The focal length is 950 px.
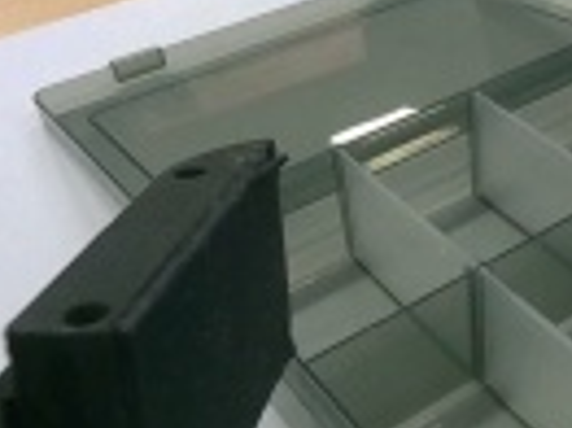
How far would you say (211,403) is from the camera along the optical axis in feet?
0.28

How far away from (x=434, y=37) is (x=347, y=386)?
0.21m

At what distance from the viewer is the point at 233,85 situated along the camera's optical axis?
0.38 meters

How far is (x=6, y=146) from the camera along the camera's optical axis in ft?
1.22

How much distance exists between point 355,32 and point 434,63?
0.142 feet

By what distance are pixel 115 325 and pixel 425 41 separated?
338mm

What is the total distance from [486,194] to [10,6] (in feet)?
0.99

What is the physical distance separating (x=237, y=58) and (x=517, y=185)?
0.15m

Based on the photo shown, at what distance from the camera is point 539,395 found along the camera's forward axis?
8.80 inches

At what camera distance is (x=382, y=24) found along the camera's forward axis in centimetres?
41.1

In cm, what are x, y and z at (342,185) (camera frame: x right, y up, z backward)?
(1.7, 0.8, -27.6)

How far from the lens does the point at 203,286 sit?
3.27 inches

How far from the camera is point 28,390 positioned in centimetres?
7.5

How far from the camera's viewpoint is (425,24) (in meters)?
0.41

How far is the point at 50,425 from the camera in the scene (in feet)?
0.25

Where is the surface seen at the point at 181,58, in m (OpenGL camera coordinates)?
(-0.040, 0.063, -0.399)

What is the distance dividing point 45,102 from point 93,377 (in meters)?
0.32

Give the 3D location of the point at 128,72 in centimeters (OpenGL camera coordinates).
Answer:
(-5.8, 5.6, -38.9)
